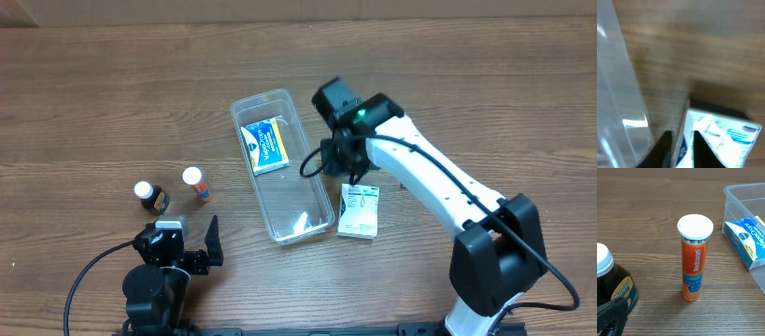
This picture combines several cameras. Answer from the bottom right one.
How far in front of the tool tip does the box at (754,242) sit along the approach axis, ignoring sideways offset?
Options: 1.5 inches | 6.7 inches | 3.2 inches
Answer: 6.7 inches
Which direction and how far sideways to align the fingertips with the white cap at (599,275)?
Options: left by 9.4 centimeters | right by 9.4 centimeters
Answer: left by 9.4 centimeters
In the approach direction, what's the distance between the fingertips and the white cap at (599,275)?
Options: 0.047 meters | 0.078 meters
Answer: 0.047 meters
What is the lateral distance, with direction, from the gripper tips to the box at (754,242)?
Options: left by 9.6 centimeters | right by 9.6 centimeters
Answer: right by 9.6 centimeters
